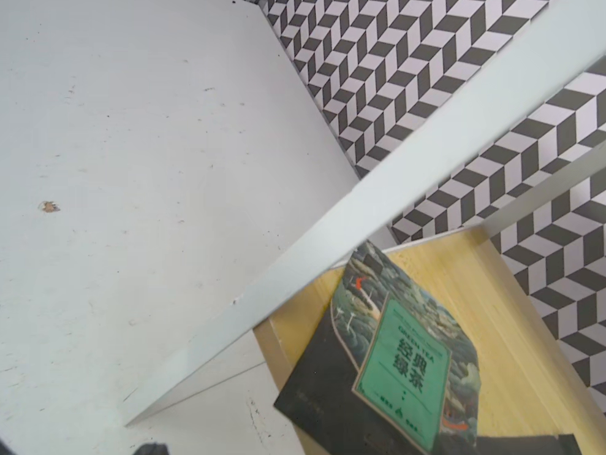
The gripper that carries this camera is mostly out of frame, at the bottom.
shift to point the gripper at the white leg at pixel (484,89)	4.1 cm right, then 7.3 cm up.
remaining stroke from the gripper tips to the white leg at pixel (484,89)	2.1 cm.
